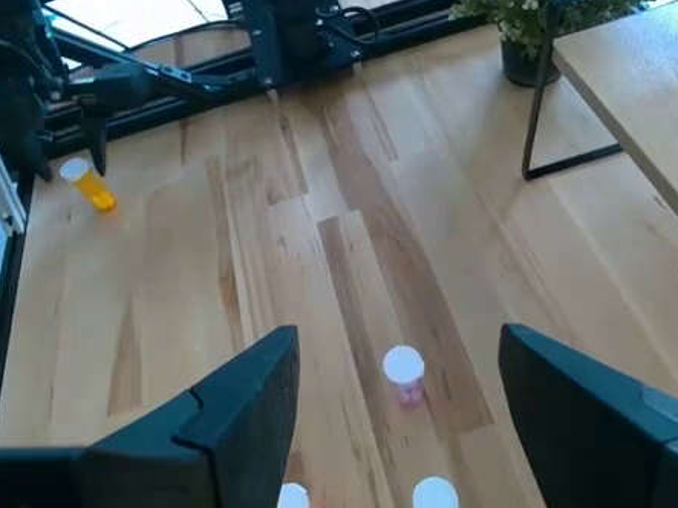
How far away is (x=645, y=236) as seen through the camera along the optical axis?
41.4cm

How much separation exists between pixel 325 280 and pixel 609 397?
38.7cm

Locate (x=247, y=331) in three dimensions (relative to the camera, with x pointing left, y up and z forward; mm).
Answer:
(80, -68, 440)

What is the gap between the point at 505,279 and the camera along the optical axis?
41.8cm

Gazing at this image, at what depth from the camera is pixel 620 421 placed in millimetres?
63

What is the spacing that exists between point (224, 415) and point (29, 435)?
0.455 m

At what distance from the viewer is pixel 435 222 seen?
1.522 feet

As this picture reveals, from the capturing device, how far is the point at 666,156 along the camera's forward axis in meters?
0.277

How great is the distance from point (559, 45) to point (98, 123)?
387 millimetres

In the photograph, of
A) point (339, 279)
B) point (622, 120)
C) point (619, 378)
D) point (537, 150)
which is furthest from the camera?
point (537, 150)

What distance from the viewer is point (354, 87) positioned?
59.1 cm

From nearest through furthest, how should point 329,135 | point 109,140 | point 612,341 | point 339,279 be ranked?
point 612,341
point 339,279
point 329,135
point 109,140

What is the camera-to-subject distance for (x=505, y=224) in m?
0.448

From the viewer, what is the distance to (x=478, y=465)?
344 mm

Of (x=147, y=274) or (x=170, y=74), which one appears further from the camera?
(x=170, y=74)

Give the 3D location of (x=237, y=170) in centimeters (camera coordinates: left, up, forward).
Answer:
(11.1, 9.2, 55.3)

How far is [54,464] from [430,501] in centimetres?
29.0

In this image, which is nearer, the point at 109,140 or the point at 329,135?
the point at 329,135

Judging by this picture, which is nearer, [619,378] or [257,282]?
[619,378]

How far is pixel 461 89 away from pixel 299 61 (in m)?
0.194

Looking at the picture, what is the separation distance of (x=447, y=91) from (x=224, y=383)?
1.775ft

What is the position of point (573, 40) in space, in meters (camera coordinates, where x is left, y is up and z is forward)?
(-0.167, 0.152, 0.345)

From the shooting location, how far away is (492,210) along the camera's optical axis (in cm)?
45.9
